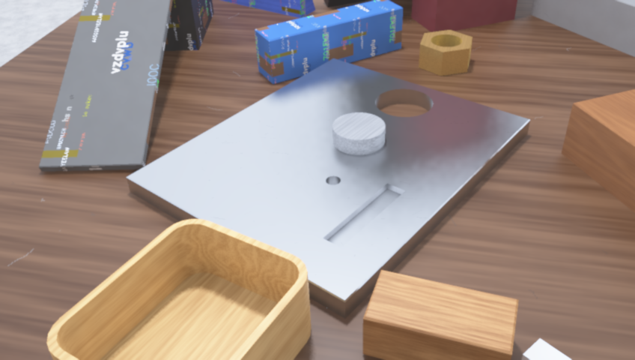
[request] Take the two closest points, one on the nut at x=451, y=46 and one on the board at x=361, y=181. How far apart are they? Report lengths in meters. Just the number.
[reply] 0.034
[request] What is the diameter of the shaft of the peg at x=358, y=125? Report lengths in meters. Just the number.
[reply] 0.028
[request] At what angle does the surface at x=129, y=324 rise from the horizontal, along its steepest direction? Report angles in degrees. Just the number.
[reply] 90
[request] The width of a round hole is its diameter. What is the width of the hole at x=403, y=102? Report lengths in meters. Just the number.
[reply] 0.033
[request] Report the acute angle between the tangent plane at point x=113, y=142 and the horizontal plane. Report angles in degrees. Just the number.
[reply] 23
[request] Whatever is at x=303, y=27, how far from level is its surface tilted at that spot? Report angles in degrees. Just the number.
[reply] 1
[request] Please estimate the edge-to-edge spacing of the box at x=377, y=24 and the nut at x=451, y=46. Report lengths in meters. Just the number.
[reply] 0.019
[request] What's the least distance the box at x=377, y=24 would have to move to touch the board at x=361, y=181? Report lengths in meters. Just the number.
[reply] 0.004
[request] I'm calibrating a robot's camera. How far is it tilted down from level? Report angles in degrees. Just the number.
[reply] 36
